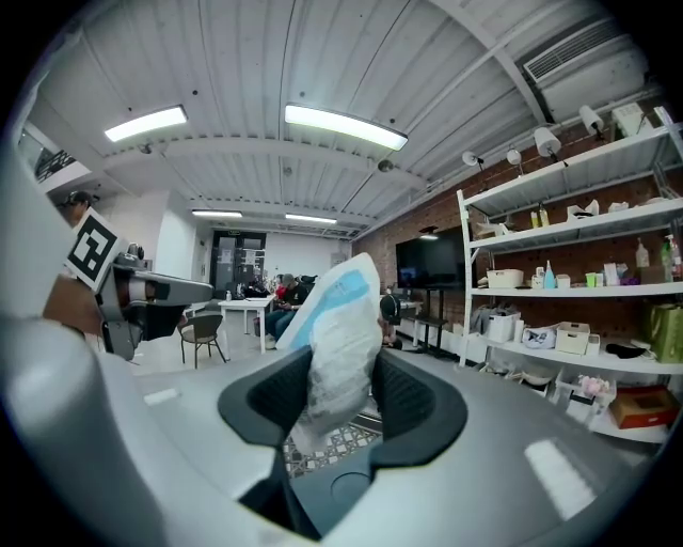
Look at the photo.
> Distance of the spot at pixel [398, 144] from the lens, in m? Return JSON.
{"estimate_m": 1.38}
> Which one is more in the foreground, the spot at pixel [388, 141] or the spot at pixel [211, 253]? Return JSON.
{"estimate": "spot at pixel [388, 141]"}
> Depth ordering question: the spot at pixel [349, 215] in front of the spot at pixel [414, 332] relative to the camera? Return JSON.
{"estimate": false}
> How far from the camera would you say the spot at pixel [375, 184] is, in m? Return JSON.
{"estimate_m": 2.77}
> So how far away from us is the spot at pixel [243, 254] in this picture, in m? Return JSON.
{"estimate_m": 4.59}
